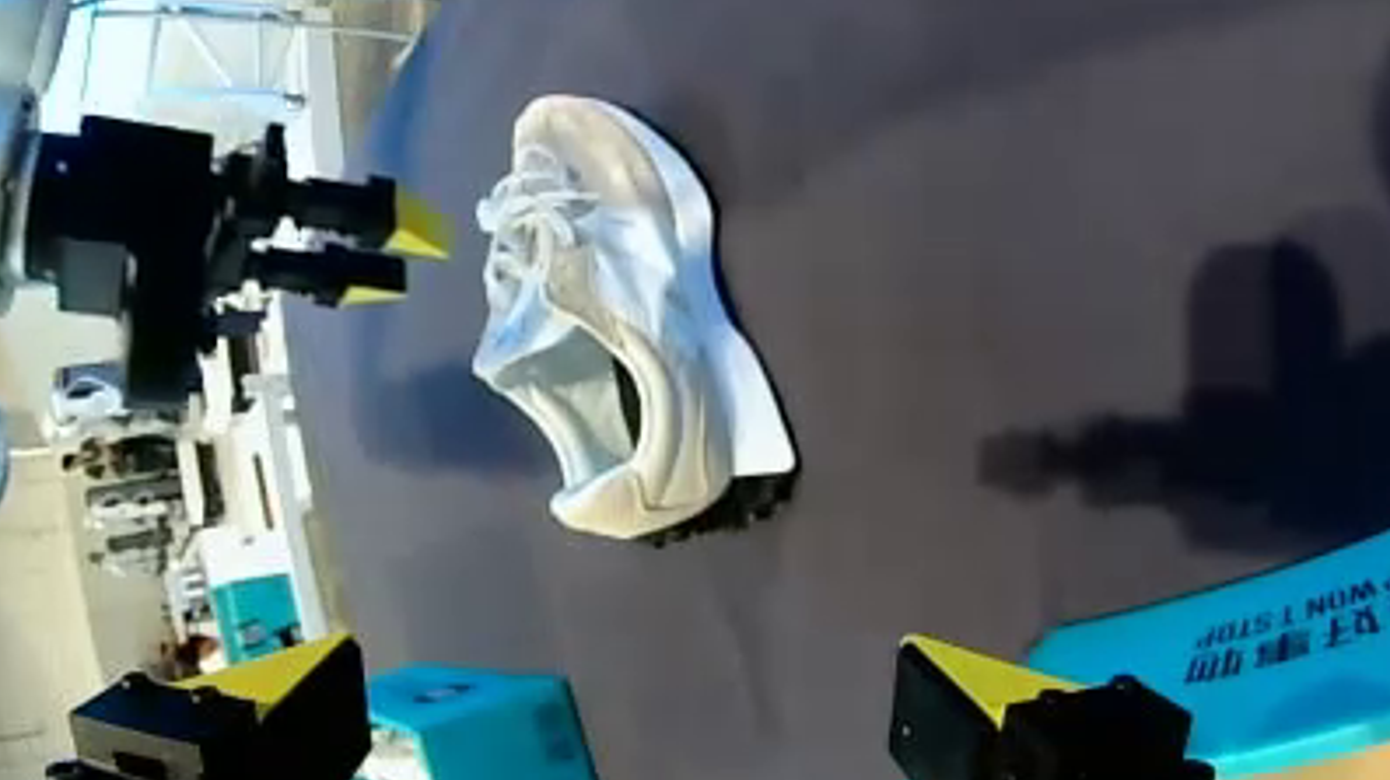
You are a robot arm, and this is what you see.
1. The shoe width in millimeters?
I'd put it at 142 millimeters.
2. Estimate the camera's range to the shoe. In millimeters, please.
Around 356 millimeters.
